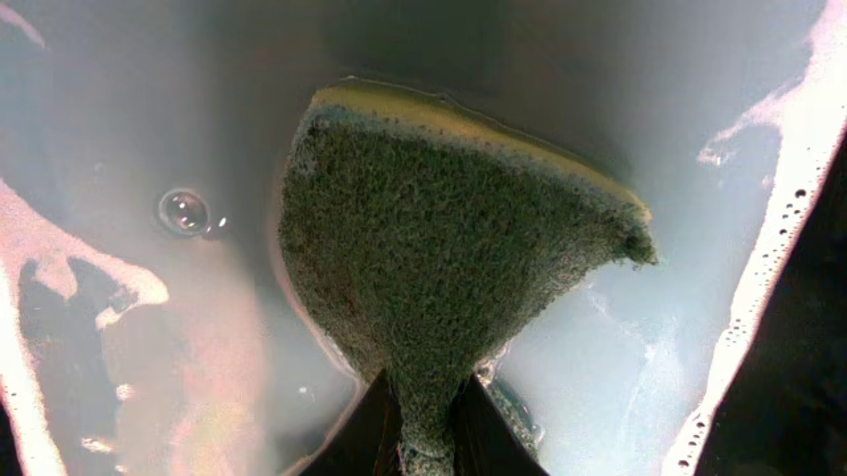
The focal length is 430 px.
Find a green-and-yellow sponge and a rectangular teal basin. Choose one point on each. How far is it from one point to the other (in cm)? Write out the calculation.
Green-and-yellow sponge: pixel (437, 251), depth ≈ 7.7 cm
Rectangular teal basin: pixel (146, 119), depth ≈ 7.9 cm
Gap in the image plane ≈ 6.0 cm
Depth gap = 7.9 - 7.7 = 0.2 cm
Total distance = √(gap in the image plane² + depth gap²) = √(6.0² + 0.2²) = 6.0 cm
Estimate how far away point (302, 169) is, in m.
0.078
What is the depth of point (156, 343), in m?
0.098
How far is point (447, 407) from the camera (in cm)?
8.0
